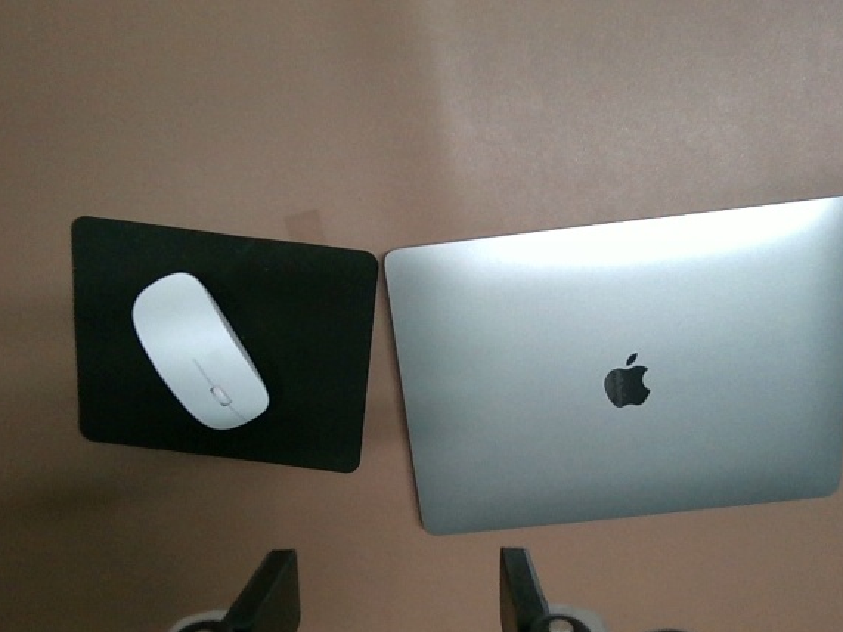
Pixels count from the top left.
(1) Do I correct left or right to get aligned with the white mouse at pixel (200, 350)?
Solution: Left
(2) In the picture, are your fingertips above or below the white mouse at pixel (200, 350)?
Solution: Below
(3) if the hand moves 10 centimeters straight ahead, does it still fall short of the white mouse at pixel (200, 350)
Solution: Yes
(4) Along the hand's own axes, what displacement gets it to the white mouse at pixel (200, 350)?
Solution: Left: 14.4 centimeters, then up: 5.0 centimeters, then forward: 21.4 centimeters
